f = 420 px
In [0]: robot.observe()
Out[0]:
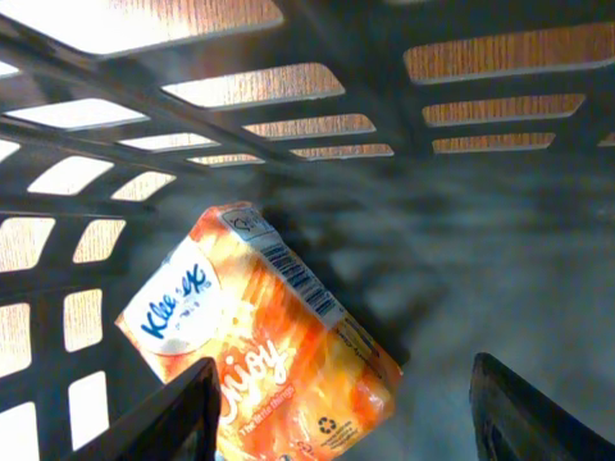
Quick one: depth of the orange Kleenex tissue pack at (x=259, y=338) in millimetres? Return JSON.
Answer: {"value_mm": 115}
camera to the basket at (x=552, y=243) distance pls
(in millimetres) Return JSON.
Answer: {"value_mm": 111}
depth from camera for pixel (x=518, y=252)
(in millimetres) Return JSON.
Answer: {"value_mm": 114}
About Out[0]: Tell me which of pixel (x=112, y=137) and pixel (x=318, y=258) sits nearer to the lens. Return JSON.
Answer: {"value": "pixel (x=112, y=137)"}
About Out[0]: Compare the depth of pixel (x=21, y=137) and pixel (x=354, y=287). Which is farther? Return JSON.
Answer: {"value": "pixel (x=354, y=287)"}
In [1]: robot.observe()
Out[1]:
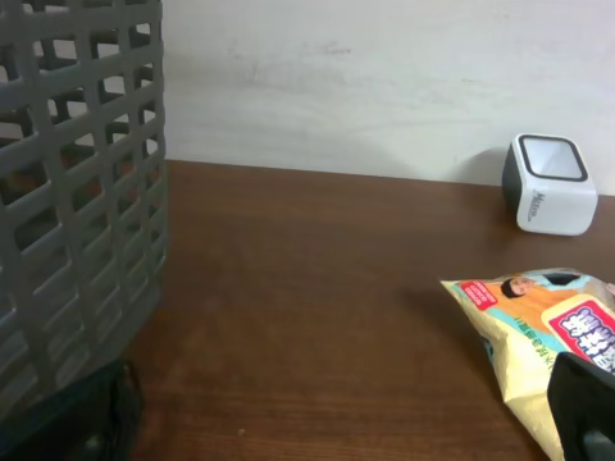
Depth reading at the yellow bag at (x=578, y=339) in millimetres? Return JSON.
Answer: {"value_mm": 279}
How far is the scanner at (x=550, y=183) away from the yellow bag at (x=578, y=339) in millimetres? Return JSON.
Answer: {"value_mm": 245}
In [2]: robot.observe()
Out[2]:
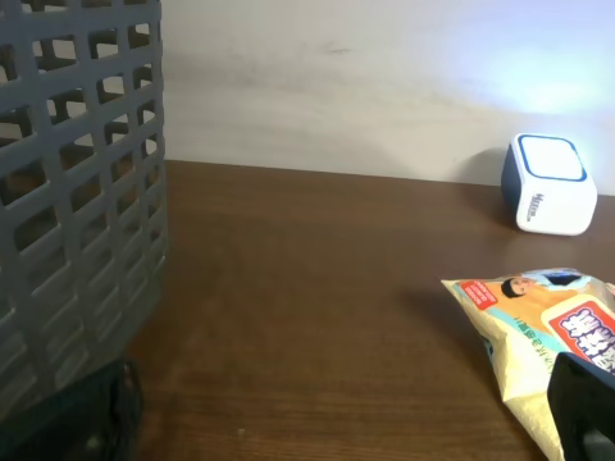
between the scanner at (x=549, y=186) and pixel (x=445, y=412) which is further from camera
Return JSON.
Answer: {"value": "scanner at (x=549, y=186)"}
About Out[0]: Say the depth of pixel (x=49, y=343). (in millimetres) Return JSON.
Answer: {"value_mm": 134}
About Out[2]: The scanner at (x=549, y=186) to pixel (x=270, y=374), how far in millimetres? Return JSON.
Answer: {"value_mm": 379}
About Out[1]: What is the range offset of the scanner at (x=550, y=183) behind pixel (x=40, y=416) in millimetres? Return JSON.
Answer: {"value_mm": 391}
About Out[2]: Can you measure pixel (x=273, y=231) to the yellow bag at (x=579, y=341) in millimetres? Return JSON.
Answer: {"value_mm": 318}
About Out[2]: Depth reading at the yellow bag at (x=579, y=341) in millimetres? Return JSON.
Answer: {"value_mm": 277}
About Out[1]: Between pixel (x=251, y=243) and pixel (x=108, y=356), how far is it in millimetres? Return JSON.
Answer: {"value_mm": 194}
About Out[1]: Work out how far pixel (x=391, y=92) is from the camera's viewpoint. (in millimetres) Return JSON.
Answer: {"value_mm": 563}
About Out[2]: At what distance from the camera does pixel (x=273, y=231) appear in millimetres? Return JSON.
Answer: {"value_mm": 481}
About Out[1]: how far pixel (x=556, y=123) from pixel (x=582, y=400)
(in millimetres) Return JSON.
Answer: {"value_mm": 587}
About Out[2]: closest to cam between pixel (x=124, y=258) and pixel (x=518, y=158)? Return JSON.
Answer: {"value": "pixel (x=124, y=258)"}
